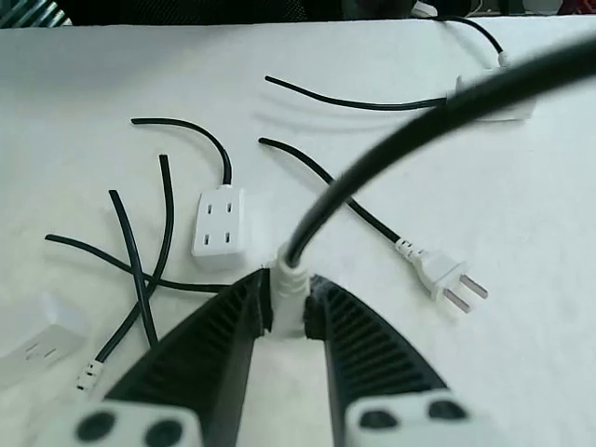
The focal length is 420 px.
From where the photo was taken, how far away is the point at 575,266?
0.728 ft

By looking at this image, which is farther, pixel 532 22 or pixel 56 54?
pixel 56 54

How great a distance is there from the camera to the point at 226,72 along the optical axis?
1.145ft

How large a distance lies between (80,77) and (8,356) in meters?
0.254

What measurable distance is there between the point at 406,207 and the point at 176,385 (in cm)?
19.6

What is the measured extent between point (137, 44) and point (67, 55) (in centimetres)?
6.5

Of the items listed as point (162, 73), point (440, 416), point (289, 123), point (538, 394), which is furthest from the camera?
point (162, 73)

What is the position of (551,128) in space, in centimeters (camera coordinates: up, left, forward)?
(6.2, -16.0, 27.7)

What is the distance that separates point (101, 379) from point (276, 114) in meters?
0.206

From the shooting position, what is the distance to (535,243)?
232mm

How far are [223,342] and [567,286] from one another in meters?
0.193

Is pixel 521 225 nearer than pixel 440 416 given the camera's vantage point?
No

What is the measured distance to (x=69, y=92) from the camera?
355 mm

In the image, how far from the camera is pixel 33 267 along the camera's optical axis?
0.260m

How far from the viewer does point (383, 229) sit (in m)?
0.243

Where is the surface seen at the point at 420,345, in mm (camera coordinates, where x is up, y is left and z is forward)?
(-60, -56, 208)

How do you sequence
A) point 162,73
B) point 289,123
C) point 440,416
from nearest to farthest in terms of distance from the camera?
point 440,416
point 289,123
point 162,73

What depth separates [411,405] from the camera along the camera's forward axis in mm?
77

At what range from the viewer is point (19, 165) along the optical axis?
312mm

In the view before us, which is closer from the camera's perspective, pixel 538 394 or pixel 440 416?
pixel 440 416

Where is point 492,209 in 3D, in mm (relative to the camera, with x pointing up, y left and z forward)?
(9, -108, 248)

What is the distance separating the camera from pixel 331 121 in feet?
0.998

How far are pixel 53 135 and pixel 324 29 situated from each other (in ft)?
0.781
